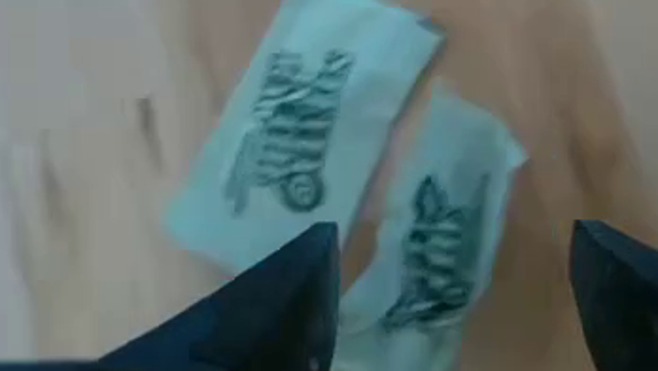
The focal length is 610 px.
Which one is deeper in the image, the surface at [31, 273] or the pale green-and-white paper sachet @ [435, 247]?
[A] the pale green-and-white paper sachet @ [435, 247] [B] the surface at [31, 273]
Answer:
B
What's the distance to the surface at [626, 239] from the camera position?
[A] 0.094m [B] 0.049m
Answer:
A
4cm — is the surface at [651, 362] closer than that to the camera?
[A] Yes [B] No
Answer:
B
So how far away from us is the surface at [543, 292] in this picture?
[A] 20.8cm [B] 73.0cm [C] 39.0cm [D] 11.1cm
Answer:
D
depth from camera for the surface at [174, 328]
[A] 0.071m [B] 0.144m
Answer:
A
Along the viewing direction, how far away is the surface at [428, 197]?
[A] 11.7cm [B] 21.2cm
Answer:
A
